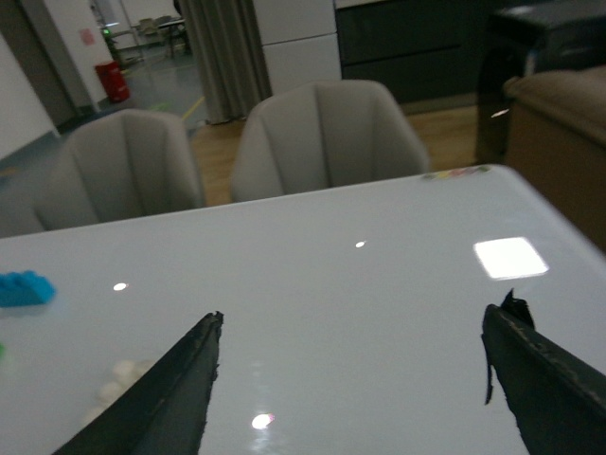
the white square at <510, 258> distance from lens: 566mm
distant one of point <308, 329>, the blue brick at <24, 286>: The blue brick at <24, 286>
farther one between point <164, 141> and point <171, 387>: Point <164, 141>
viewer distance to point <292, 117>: 937mm
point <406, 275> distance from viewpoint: 573mm
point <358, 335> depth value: 494mm
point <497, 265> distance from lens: 558mm
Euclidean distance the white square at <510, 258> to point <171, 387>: 599mm
